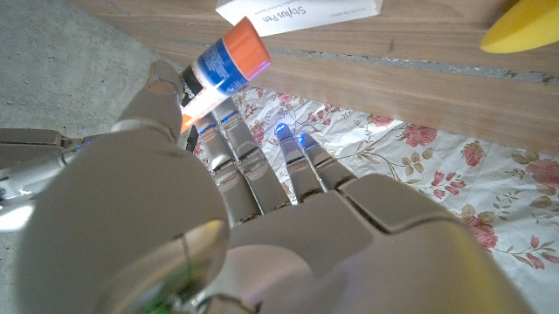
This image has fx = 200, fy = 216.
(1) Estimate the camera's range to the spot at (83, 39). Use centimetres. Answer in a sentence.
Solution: The spot at (83, 39) appears at a camera distance of 53.4 centimetres.
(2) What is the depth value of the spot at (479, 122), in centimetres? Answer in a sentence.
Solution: From the viewpoint of this photo, the spot at (479, 122) is 32.1 centimetres away.
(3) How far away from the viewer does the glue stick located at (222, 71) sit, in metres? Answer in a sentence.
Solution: The depth of the glue stick located at (222, 71) is 0.110 metres.
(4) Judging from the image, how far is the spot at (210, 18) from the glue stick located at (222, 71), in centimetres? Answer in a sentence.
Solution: The distance of the spot at (210, 18) from the glue stick located at (222, 71) is about 27.2 centimetres.
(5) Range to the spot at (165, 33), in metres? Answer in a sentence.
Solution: The spot at (165, 33) has a depth from the camera of 0.465 metres.
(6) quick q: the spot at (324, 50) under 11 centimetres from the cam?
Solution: No
